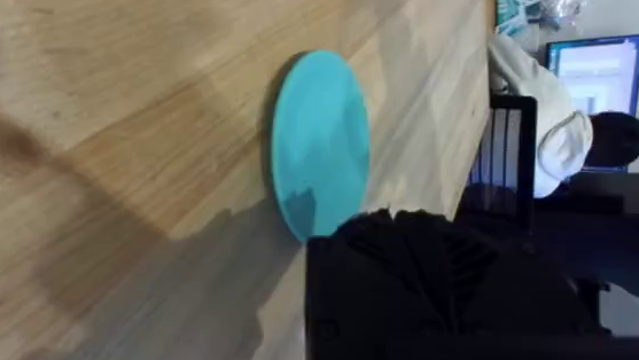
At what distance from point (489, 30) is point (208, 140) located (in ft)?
5.85

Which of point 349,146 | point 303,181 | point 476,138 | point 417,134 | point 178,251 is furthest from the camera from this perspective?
point 476,138

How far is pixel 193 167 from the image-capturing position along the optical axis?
16.4 centimetres

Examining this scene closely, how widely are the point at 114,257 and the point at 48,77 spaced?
0.06 m

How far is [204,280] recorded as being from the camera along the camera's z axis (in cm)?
17.2

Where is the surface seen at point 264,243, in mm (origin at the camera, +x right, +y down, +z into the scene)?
(-28, 32, 207)

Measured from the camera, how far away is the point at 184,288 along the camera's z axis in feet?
0.53

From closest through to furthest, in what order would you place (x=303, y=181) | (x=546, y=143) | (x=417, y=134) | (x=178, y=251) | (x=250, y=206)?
(x=178, y=251) < (x=250, y=206) < (x=303, y=181) < (x=417, y=134) < (x=546, y=143)

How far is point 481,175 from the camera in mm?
1377

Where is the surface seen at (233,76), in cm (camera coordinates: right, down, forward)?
(-3.8, -4.5, 18.2)

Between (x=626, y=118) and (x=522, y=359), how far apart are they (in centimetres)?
174.3

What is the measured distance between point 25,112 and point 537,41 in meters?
2.29

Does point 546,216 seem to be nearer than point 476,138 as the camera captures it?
No

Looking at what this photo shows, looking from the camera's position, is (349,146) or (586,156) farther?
(586,156)

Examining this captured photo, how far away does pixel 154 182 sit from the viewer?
0.15m

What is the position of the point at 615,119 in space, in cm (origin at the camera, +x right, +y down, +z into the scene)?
(102.5, -20.8, 151.1)

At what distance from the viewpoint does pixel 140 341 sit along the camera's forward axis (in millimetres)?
144

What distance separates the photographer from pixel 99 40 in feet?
0.42

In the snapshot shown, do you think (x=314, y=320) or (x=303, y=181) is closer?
(x=314, y=320)

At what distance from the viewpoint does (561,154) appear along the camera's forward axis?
1.48 meters

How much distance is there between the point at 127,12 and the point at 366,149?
0.617ft

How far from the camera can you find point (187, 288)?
0.536 feet

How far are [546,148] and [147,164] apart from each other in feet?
5.17
